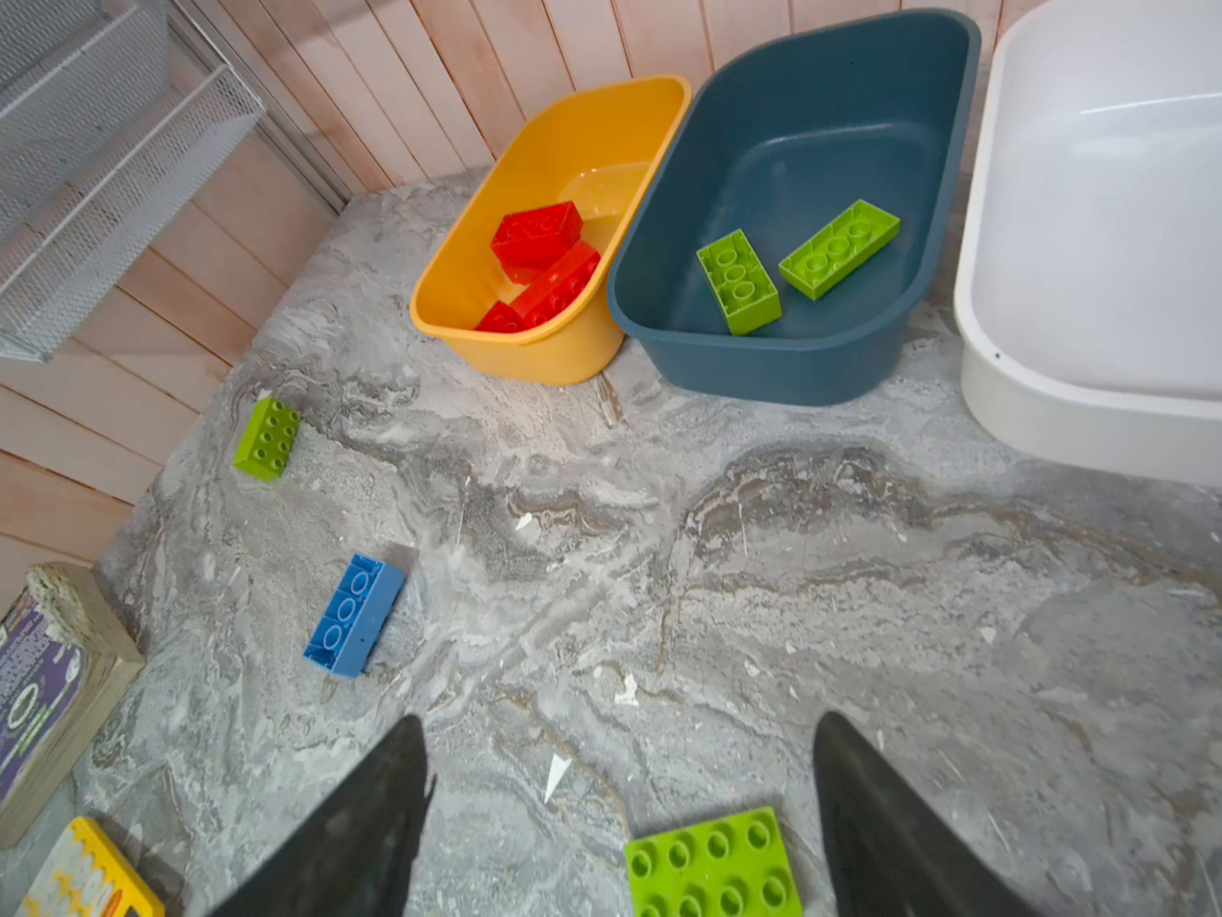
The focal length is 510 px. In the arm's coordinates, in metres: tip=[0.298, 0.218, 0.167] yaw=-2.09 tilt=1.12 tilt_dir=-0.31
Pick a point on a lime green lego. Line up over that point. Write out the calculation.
Lime green lego: pixel (716, 867)
Where the gripper would land: (776, 798)
Gap right in the image ≈ -0.025 m
Gap up in the image ≈ -0.021 m
Image right, in the arm's axes = (cos(yaw), sin(yaw)) = (cos(-2.09), sin(-2.09)) = (-0.496, -0.868)
Image up, in the arm's axes = (-sin(yaw), cos(yaw)) = (0.868, -0.496)
Move = gap right × image right + gap up × image up = -0.025 × (-0.496, -0.868) + (-0.021) × (0.868, -0.496) = (-0.006, 0.032) m
New position = tip + move = (0.298, 0.218) + (-0.006, 0.032) = (0.292, 0.250) m
Distance to move = √((-0.006)² + 0.032²) = 0.033 m
Already lined up (within 0.02 m)? 0.033 ≥ 0.02, so no
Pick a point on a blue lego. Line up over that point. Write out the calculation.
Blue lego: pixel (350, 625)
Where the gripper would land: (776, 798)
Gap right in the image ≈ -0.247 m
Gap up in the image ≈ 0.089 m
Image right, in the arm's axes = (cos(yaw), sin(yaw)) = (cos(-2.09), sin(-2.09)) = (-0.496, -0.868)
Image up, in the arm's axes = (-sin(yaw), cos(yaw)) = (0.868, -0.496)
Move = gap right × image right + gap up × image up = -0.247 × (-0.496, -0.868) + 0.089 × (0.868, -0.496) = (0.200, 0.170) m
New position = tip + move = (0.298, 0.218) + (0.200, 0.170) = (0.498, 0.388) m
Distance to move = √(0.200² + 0.170²) = 0.262 m
Already lined up (within 0.02 m)? 0.262 ≥ 0.02, so no
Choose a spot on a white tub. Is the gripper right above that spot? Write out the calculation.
White tub: pixel (1169, 300)
Where the gripper would land: (776, 798)
Gap right in the image ≈ 0.214 m
Gap up in the image ≈ 0.182 m
Image right, in the arm's axes = (cos(yaw), sin(yaw)) = (cos(-2.09), sin(-2.09)) = (-0.496, -0.868)
Image up, in the arm's axes = (-sin(yaw), cos(yaw)) = (0.868, -0.496)
Move = gap right × image right + gap up × image up = 0.214 × (-0.496, -0.868) + 0.182 × (0.868, -0.496) = (0.052, -0.276) m
New position = tip + move = (0.298, 0.218) + (0.052, -0.276) = (0.350, -0.058) m
Distance to move = √(0.052² + (-0.276)²) = 0.281 m
Lined up (within 0.02 m)? 0.281 ≥ 0.02, so no
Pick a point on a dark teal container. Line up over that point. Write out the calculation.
Dark teal container: pixel (829, 119)
Where the gripper would land: (776, 798)
Gap right in the image ≈ 0.108 m
Gap up in the image ≈ 0.392 m
Image right, in the arm's axes = (cos(yaw), sin(yaw)) = (cos(-2.09), sin(-2.09)) = (-0.496, -0.868)
Image up, in the arm's axes = (-sin(yaw), cos(yaw)) = (0.868, -0.496)
Move = gap right × image right + gap up × image up = 0.108 × (-0.496, -0.868) + 0.392 × (0.868, -0.496) = (0.287, -0.288) m
New position = tip + move = (0.298, 0.218) + (0.287, -0.288) = (0.585, -0.070) m
Distance to move = √(0.287² + (-0.288)²) = 0.407 m
Already lined up (within 0.02 m)? 0.407 ≥ 0.02, so no
